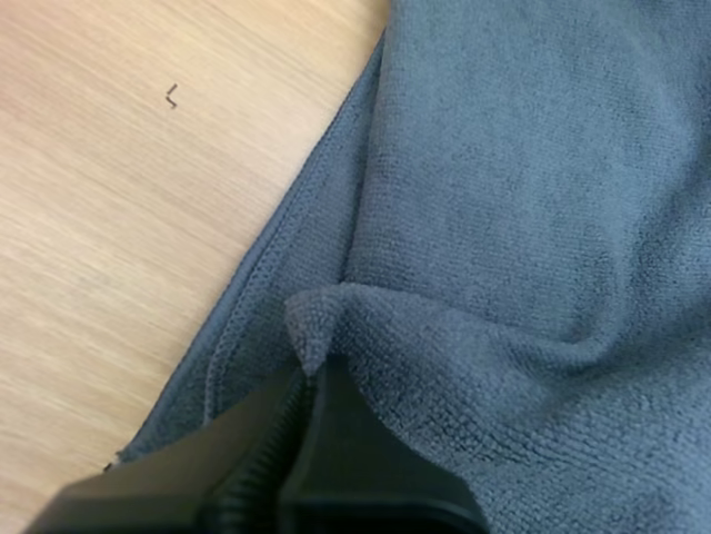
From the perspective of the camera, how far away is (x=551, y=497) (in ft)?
0.458

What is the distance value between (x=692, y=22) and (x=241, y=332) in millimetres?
253

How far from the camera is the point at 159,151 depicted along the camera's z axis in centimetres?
14.1

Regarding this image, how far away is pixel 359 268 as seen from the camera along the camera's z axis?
145 millimetres

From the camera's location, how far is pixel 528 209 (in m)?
0.172

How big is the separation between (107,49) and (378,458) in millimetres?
157

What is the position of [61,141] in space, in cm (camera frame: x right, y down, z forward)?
(-9.4, -3.8, 13.3)

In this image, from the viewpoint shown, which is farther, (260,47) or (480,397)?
(260,47)

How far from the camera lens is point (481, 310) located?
157 millimetres

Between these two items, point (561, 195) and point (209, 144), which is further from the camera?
point (561, 195)

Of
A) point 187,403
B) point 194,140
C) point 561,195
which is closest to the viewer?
point 187,403

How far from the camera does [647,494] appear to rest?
0.140 meters

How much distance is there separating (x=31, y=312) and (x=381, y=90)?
0.137m

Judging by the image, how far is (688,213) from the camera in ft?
0.610

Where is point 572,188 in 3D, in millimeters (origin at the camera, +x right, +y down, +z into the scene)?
(88, -32, 180)

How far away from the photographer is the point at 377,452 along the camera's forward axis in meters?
0.067

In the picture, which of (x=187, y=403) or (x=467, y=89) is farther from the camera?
(x=467, y=89)

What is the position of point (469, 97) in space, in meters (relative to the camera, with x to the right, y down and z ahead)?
(0.044, -0.070, 0.180)

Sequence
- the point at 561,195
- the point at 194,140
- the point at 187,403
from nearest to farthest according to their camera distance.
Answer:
the point at 187,403 → the point at 194,140 → the point at 561,195

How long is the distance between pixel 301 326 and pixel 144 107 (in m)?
0.091

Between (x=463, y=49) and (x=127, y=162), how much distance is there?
0.142 meters

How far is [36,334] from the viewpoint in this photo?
0.119 metres
